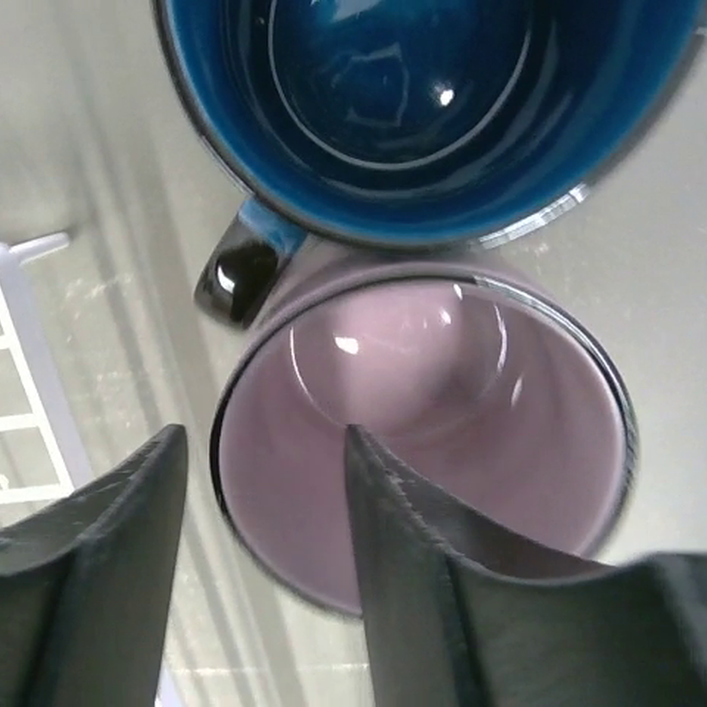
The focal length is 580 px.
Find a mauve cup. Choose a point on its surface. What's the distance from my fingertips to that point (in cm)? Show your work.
Where the fingertips would meet: at (265, 436), depth ≈ 14.9 cm
Mauve cup: at (477, 379), depth ≈ 19.7 cm
Ahead = object depth - fingertip depth = 19.7 - 14.9 = 4.8 cm
Right of the fingertips ≈ 7.2 cm
Down from the fingertips ≈ -1.3 cm
Total distance = √(ahead² + right² + down²) = √(4.8² + 7.2² + (-1.3)²) = 8.8 cm
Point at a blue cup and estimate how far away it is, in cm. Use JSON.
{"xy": [379, 124], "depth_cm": 17.1}
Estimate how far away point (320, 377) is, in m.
0.203
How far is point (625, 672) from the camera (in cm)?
3.7
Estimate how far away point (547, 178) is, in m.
0.104
